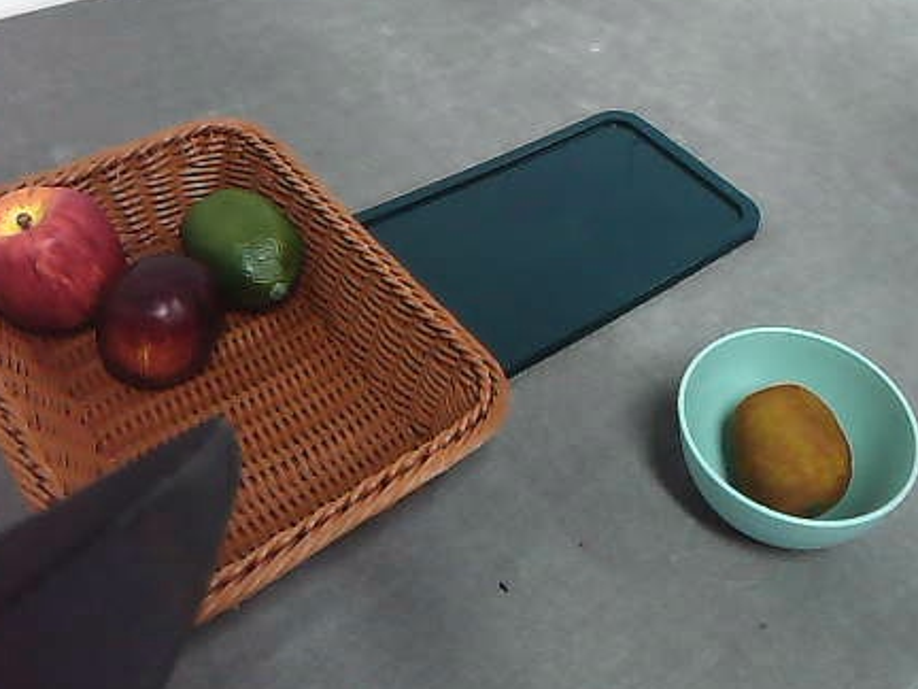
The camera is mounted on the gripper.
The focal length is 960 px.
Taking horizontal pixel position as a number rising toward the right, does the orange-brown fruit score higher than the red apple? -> Yes.
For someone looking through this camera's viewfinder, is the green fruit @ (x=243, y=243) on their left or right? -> Left.
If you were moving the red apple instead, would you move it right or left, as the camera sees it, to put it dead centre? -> Right.
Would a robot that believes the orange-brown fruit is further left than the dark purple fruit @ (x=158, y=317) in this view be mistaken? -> Yes.
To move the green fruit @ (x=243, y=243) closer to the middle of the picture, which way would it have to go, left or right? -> Right.
